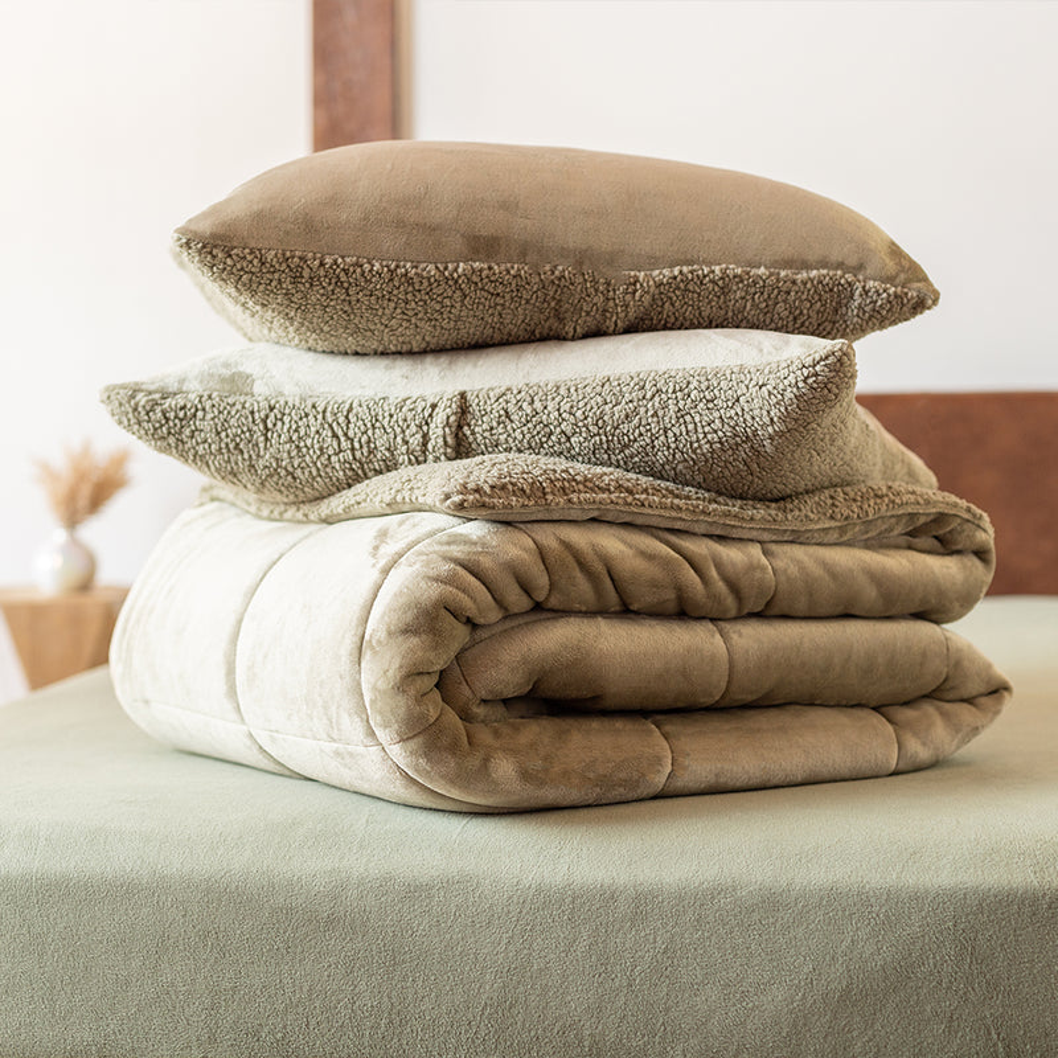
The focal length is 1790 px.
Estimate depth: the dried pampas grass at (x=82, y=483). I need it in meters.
Estimated at 3.414m.
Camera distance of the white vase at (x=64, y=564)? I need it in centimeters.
It's roughly 340.3cm from the lens.
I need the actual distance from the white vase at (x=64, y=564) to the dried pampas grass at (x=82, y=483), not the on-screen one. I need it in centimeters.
Roughly 15.8cm.
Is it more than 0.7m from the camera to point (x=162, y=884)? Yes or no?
yes
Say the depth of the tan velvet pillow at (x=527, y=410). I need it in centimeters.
It's 127.8cm away.
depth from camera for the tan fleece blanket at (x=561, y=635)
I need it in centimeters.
That's 117.9cm.
